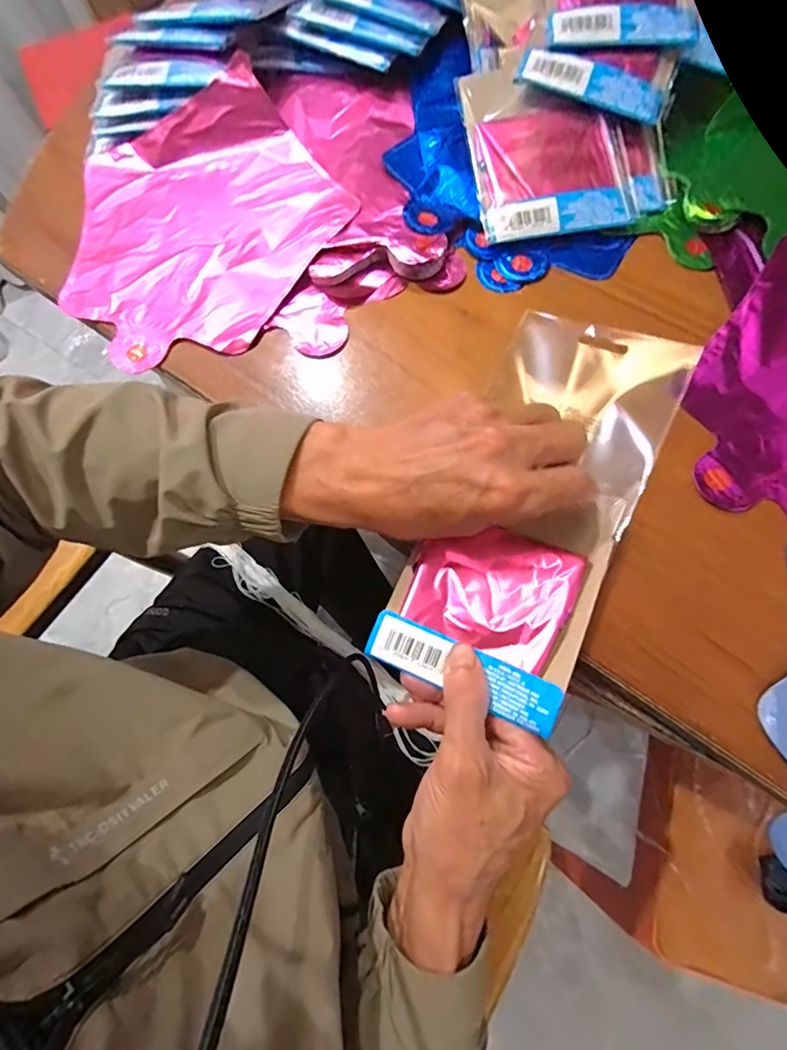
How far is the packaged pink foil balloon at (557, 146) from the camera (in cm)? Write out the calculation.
Edge pixels: (510, 69), (541, 237)
Actual span ≈ 13.7 cm
Span in pixels = √((541 - 510)² + (237 - 69)²) = 171 px
Focal length ≈ 490 px
Depth = focal length × actual span / span in pixels = 490 × 13.7 / 171 = 39.3 cm
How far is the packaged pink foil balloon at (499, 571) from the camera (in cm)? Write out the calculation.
Edge pixels: (640, 332), (491, 713)
Actual span ≈ 26.0 cm
Span in pixels = √((640 - 491)² + (713 - 332)²) = 409 px
Depth = focal length × actual span / span in pixels = 490 × 26.0 / 409 = 31.1 cm
